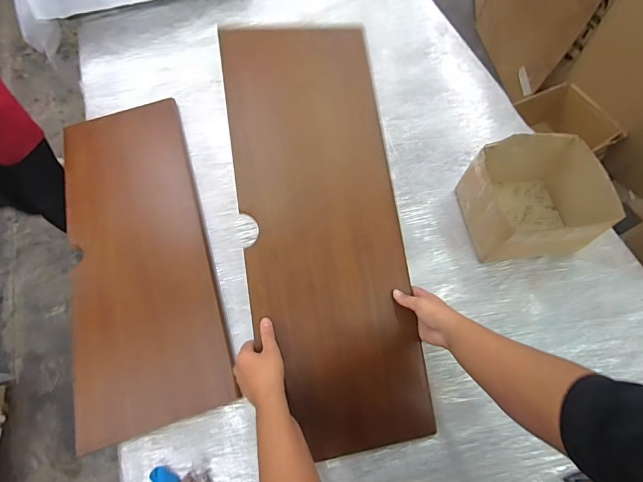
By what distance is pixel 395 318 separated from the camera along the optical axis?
28.84 inches

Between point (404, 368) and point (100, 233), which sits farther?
point (100, 233)

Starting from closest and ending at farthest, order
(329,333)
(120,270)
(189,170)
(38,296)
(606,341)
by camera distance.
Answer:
(329,333) → (606,341) → (120,270) → (189,170) → (38,296)

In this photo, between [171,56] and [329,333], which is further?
[171,56]

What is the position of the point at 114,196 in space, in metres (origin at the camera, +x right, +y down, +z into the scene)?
(-0.553, -0.119, 0.989)

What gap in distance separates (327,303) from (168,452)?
17.29 inches

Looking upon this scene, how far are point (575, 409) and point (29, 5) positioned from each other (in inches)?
70.07

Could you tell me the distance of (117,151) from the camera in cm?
102.7

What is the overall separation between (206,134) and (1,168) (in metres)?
0.64

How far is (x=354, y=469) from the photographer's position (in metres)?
0.72

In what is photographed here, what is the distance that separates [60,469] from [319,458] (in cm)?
143.4

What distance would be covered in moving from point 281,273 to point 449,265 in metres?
0.41

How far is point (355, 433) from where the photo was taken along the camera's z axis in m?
0.68

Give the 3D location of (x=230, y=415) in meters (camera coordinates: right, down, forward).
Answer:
(-0.188, 0.361, 0.770)

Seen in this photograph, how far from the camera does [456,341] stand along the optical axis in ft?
1.96

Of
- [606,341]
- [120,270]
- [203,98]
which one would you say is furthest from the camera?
[203,98]

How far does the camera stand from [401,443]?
72.6 cm

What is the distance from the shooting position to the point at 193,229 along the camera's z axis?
3.015ft

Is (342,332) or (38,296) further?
(38,296)

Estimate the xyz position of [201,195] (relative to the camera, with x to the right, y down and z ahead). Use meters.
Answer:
(-0.339, -0.128, 1.049)

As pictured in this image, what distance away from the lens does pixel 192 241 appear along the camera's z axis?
901mm

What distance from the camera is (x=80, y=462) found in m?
1.51

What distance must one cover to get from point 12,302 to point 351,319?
193.8 centimetres
